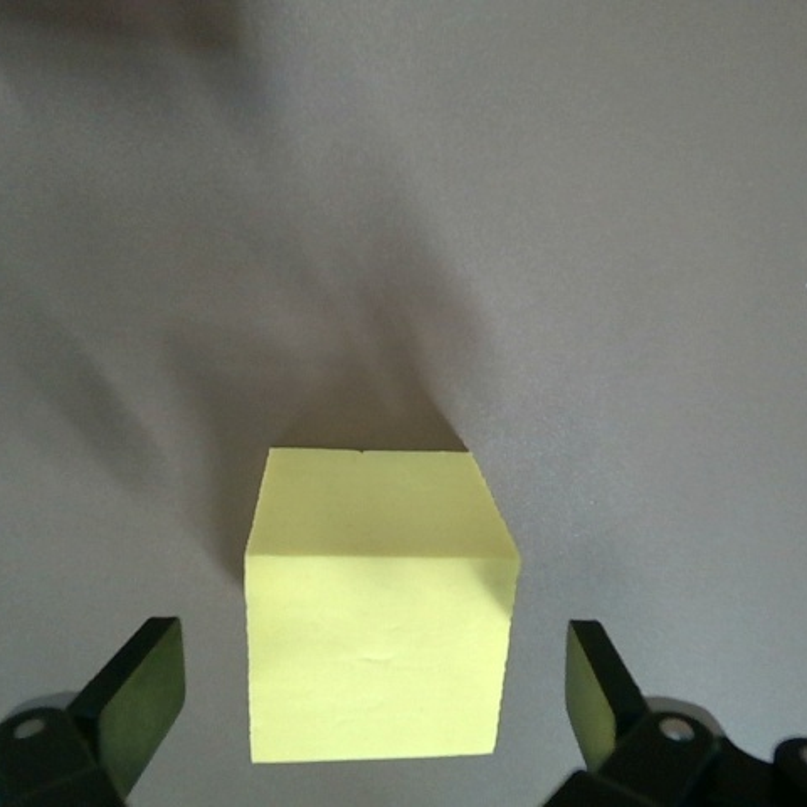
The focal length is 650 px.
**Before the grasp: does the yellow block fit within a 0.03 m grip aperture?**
nope

